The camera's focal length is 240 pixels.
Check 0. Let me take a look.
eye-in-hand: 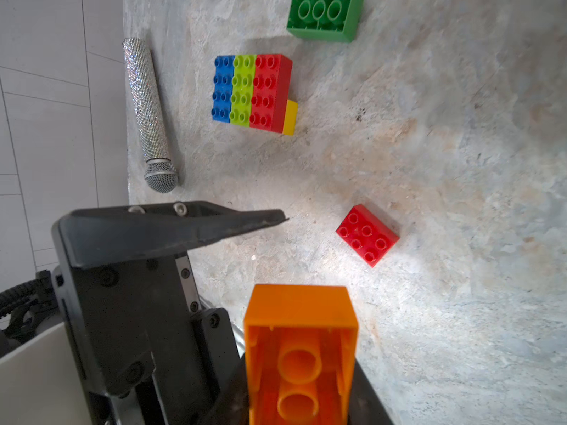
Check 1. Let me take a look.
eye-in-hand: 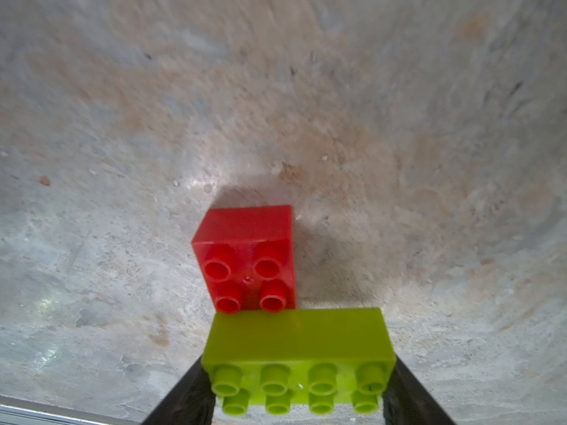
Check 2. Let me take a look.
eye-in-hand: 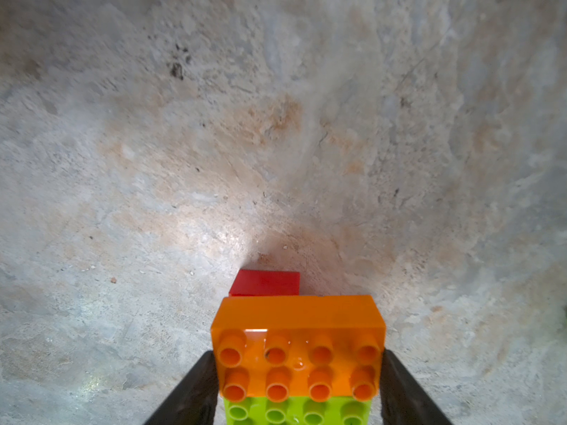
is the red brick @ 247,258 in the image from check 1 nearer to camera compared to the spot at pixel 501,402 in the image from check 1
Yep
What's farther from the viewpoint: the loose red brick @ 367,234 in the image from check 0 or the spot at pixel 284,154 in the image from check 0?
The spot at pixel 284,154 in the image from check 0
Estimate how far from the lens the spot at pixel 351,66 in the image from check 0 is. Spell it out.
Twenty-three centimetres
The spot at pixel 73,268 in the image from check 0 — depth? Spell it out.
Eleven centimetres
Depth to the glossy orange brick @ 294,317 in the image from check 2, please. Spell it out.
Nine centimetres
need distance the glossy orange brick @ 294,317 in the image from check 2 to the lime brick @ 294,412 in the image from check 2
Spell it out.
Four centimetres
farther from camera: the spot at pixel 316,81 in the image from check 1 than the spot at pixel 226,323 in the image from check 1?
Nope
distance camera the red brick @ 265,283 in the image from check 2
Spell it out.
Twelve centimetres
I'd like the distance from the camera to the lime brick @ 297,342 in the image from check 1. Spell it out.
Eight centimetres
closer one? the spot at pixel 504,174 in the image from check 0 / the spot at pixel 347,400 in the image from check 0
The spot at pixel 347,400 in the image from check 0
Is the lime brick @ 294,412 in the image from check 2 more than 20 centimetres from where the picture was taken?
Nope
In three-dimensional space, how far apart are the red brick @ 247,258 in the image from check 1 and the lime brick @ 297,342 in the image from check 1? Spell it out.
Three centimetres
